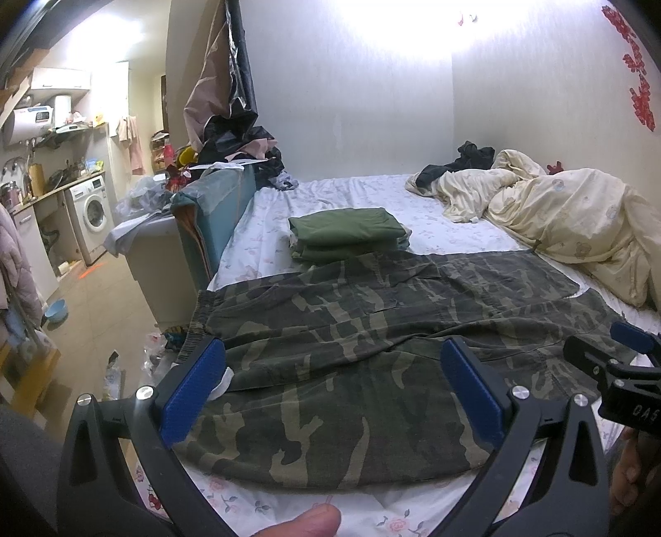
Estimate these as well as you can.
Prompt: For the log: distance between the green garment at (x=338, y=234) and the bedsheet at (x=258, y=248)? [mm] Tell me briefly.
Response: 224mm or so.

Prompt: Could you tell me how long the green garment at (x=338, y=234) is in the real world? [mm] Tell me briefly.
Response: That's around 248mm.

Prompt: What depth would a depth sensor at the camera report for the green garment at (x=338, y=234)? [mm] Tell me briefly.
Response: 567mm, roughly.

